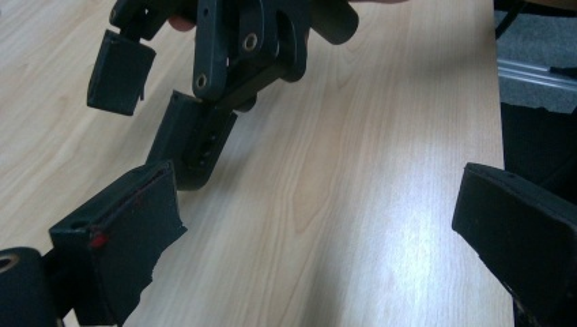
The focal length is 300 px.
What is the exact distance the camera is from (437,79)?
0.249 meters

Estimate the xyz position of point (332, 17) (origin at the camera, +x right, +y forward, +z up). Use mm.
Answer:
(25, 167, 83)

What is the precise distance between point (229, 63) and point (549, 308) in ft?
0.347

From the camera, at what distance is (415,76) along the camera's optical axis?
252 mm

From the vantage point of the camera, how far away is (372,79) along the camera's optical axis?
251mm

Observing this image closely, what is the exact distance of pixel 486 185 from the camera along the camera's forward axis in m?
0.080

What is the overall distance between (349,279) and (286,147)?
0.325ft

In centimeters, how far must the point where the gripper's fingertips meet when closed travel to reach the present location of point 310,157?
10.1

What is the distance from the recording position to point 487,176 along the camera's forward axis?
0.262ft

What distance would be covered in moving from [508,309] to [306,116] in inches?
6.84

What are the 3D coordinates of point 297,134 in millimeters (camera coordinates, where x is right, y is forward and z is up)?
(7, 224, 22)

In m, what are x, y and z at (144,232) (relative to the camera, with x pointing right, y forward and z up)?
(-0.035, 0.071, -0.017)

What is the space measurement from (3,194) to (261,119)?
189 millimetres

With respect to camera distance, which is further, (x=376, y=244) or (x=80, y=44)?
(x=80, y=44)

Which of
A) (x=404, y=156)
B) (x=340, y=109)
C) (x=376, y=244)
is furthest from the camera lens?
(x=340, y=109)

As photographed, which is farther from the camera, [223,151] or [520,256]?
[223,151]

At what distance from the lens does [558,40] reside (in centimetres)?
119.4

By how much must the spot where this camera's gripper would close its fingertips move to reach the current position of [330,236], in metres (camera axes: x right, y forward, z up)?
(0.016, 0.071, -0.038)

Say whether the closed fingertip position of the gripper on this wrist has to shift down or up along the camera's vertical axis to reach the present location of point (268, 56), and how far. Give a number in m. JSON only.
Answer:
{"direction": "up", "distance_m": 0.040}

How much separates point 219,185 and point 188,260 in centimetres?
5.2

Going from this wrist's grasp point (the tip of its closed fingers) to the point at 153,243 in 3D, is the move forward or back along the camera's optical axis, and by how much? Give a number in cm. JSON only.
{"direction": "back", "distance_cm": 3.9}

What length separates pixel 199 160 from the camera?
0.367 feet

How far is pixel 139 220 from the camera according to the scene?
2.71 inches

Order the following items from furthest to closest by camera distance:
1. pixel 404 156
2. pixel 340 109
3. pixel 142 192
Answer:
pixel 340 109, pixel 404 156, pixel 142 192

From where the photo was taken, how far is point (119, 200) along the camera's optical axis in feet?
0.210

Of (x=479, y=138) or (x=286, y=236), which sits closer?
(x=286, y=236)
